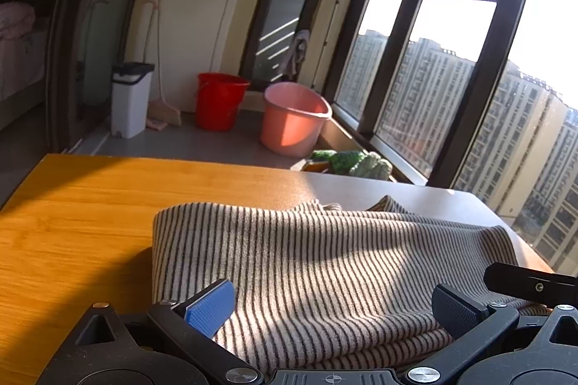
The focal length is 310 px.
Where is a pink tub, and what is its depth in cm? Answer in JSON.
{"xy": [295, 112], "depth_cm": 164.2}
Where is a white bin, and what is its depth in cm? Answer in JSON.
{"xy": [132, 78], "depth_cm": 122.9}
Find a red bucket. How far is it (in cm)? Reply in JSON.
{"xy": [221, 93], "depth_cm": 168.5}
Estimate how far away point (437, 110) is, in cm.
129.6
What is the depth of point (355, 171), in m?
1.467
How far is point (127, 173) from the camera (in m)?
0.240
